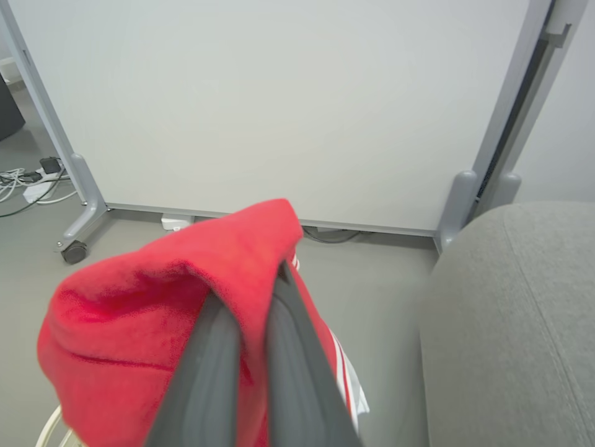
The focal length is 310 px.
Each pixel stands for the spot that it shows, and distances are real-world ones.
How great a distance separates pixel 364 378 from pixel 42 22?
959 mm

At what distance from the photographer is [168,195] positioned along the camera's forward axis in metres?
0.801

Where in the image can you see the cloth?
[159,316]

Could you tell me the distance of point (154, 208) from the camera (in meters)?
0.840

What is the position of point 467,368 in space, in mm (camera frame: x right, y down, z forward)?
(171, 146, 325)

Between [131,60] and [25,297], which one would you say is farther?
[25,297]

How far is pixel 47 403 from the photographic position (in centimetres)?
49.0

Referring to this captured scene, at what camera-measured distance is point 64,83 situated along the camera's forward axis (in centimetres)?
62.7

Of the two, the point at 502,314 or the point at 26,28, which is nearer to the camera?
the point at 502,314

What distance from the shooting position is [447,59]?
1.743 ft

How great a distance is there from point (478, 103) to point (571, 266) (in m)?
0.372

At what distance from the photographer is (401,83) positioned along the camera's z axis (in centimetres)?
56.2

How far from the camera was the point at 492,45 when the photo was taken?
0.511m

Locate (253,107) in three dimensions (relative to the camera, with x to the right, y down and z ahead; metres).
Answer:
(-0.093, -0.242, 0.619)

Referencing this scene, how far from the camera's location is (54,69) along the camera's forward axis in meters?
0.609

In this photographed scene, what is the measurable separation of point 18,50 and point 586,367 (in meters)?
1.036

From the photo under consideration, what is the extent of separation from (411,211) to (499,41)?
35.1 cm

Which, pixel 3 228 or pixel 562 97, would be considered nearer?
pixel 562 97
